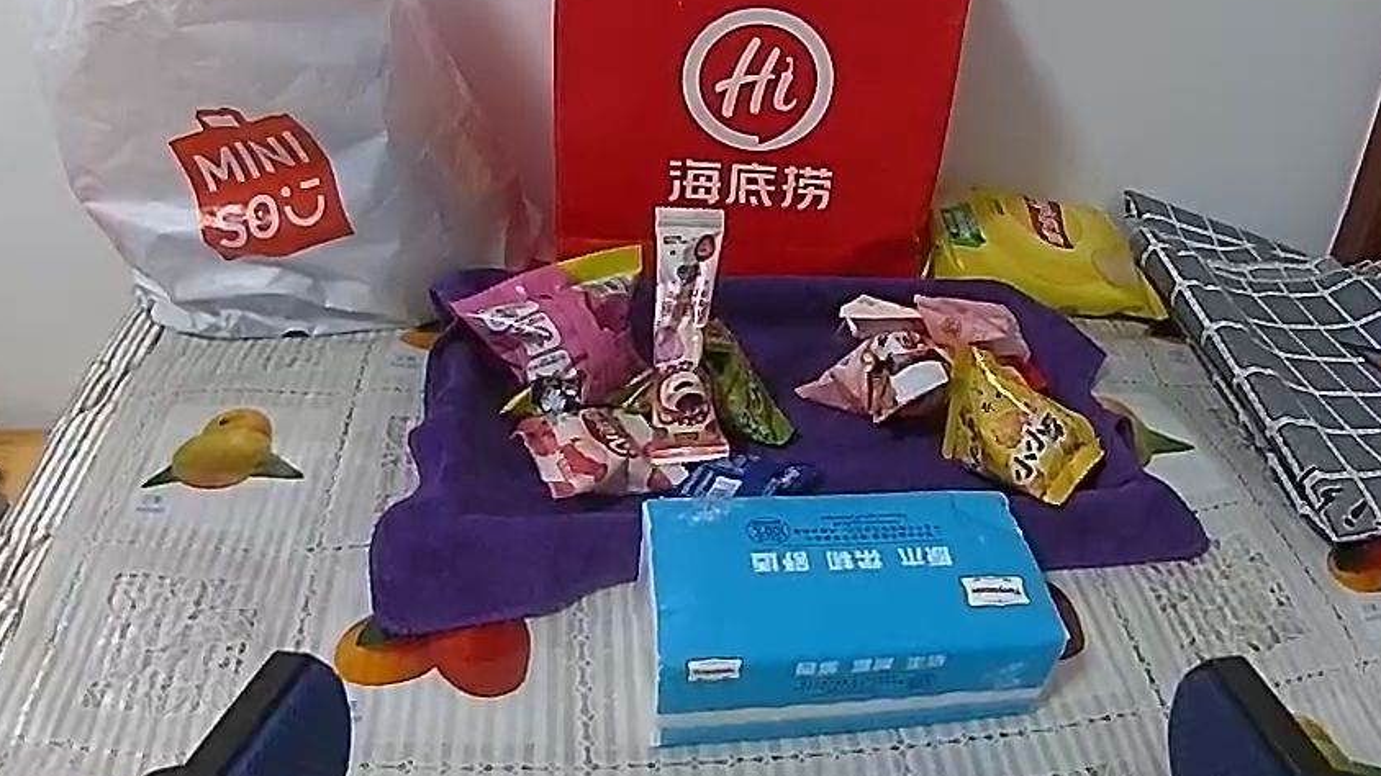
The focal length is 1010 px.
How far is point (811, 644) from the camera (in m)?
0.349
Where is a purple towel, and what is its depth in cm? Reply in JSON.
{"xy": [480, 545], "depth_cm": 40.5}
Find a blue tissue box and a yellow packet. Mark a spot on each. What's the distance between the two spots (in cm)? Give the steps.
Blue tissue box: pixel (900, 604), depth ≈ 36.4 cm
Yellow packet: pixel (1000, 428), depth ≈ 47.4 cm
Difference in the image plane ≈ 8.7 cm
Depth difference = 47.4 − 36.4 = 11.0 cm
Straight-line distance = √(difference in the image plane² + depth difference²) = √(8.7² + 11.0²) = 14.0 cm
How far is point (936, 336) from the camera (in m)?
0.531
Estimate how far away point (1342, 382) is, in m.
0.603
